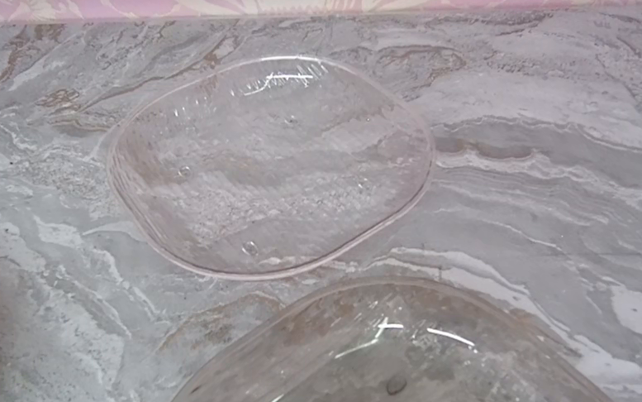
Can you see whether the spot at (338, 88) or the spot at (27, 177) is farther from the camera? Answer: the spot at (338, 88)
The spot at (371, 75): less than 600 mm from camera? Answer: yes
Work out whether the spot at (397, 245) or the spot at (310, 380) is the more distant one. Answer: the spot at (397, 245)
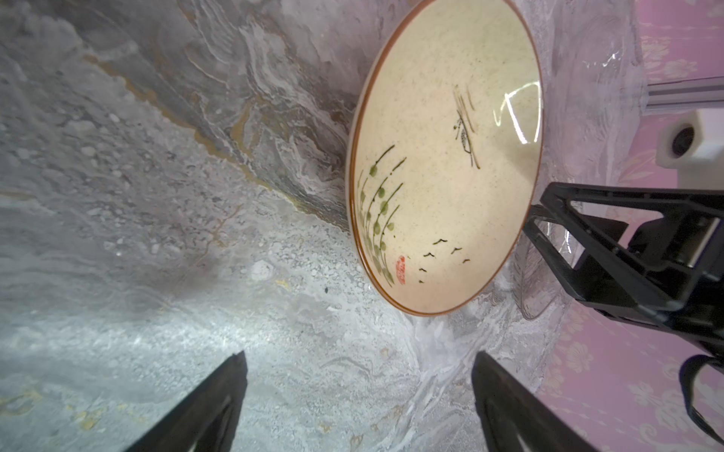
Can you see whether the spot at (419, 45) or the spot at (408, 180) is farther from the camera? Answer: the spot at (408, 180)
The spot at (509, 399): less than 30 mm from camera? Answer: no
Work out whether the spot at (641, 376) or the spot at (224, 81) is the more distant one. Answer: the spot at (641, 376)
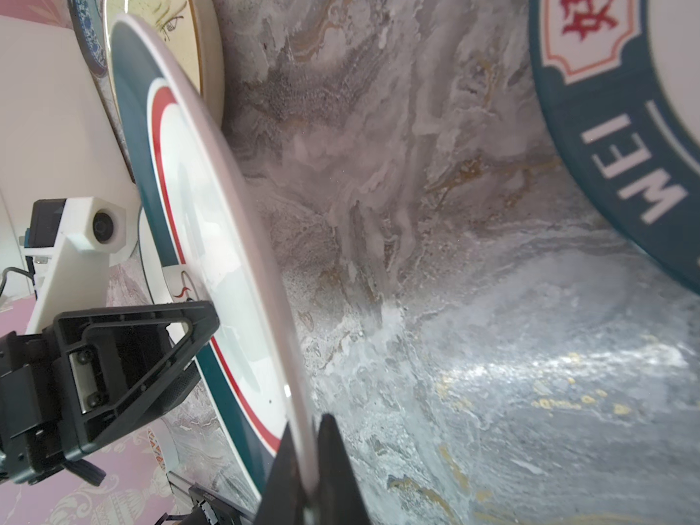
Can you see whether the spot at (110, 154) or the spot at (222, 354) is farther from the camera? Answer: the spot at (110, 154)
The spot at (230, 367): less than 120 mm from camera? Answer: no
Work out whether the spot at (654, 9) or the spot at (272, 413) is the more distant one. Answer: the spot at (272, 413)
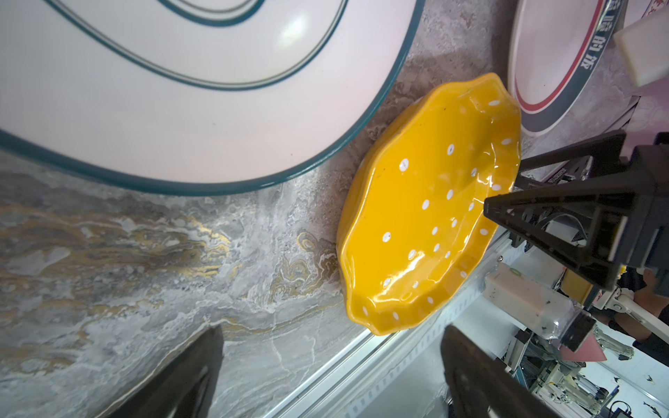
Can you see whether the spot at (472, 292) or the spot at (345, 185) is farther from the camera? Answer: the spot at (472, 292)
The spot at (304, 310): less than 110 mm from camera? Answer: no
Work out whether the spot at (308, 59) or the spot at (577, 145) is the more distant one. Answer: the spot at (577, 145)
